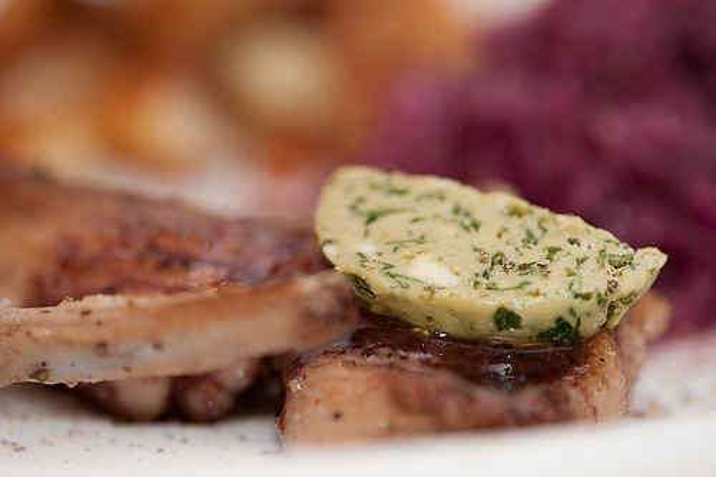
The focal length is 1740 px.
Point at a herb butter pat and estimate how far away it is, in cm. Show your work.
Location: (477, 258)
Edge pixels: (317, 221), (640, 295)
Span in the image = sqrt((640 - 317)^2 + (295 - 221)^2) = 331 px
Real span ≈ 3.7 cm
Distance from the camera = focal length * real span / span in the image = 1740 * 3.7 / 331 = 19.5 cm
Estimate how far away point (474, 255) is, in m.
0.194
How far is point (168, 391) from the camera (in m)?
0.204
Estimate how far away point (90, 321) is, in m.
0.194
